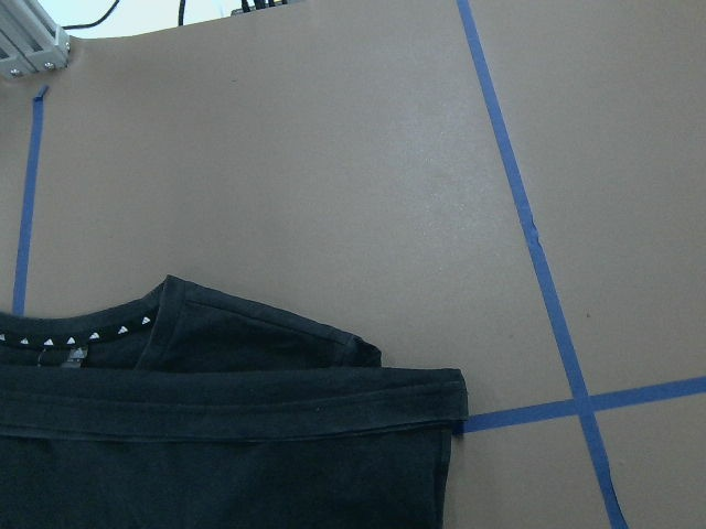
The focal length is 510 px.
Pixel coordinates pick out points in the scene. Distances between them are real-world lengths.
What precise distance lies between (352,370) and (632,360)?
18.6 centimetres

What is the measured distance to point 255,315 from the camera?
1.211ft

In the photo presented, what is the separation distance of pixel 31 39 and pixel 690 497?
0.609 meters

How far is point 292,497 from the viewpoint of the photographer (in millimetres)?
327

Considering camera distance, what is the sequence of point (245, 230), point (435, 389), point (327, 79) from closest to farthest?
point (435, 389)
point (245, 230)
point (327, 79)

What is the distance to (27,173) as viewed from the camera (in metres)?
0.443

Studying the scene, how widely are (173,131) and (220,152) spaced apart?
5.0 centimetres

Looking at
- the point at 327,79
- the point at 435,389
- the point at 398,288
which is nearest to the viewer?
the point at 435,389

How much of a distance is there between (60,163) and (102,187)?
0.167 ft

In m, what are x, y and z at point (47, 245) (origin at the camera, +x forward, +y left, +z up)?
(0.414, 0.249, 0.014)

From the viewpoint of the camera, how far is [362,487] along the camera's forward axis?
0.325 metres

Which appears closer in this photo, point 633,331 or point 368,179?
point 633,331

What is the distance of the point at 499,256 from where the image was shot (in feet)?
1.227

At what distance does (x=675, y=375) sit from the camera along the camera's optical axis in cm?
33.2

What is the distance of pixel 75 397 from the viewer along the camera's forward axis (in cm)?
36.0

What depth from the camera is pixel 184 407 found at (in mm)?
351

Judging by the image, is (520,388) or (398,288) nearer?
(520,388)

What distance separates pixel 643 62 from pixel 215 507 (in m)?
0.472

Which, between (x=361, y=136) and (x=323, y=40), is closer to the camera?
(x=361, y=136)

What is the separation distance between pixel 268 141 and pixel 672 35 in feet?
1.159

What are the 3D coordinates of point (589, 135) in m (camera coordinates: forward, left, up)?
(0.403, -0.186, 0.101)

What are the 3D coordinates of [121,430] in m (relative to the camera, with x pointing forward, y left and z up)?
(0.347, 0.158, -0.114)

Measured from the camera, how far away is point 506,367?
0.345 meters
